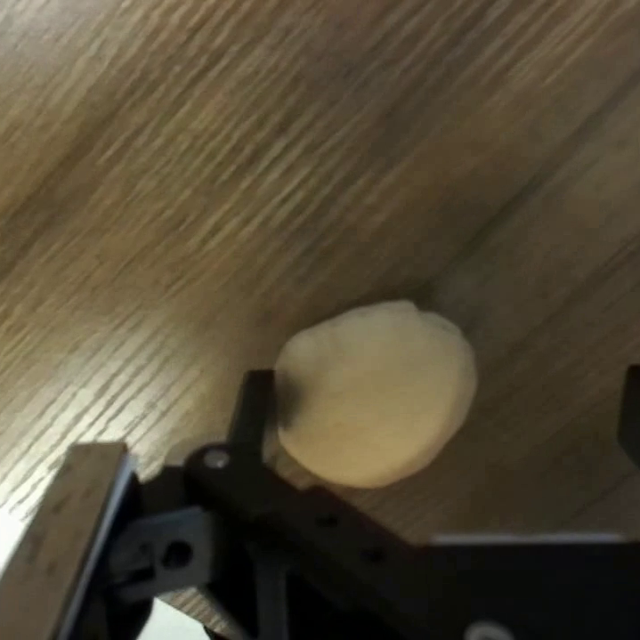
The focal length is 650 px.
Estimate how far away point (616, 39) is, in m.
0.146
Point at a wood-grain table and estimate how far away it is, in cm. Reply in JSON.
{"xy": [129, 179], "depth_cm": 15.4}
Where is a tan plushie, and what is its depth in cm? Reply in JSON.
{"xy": [376, 391], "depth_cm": 15.3}
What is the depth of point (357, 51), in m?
0.144
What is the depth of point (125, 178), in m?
0.154
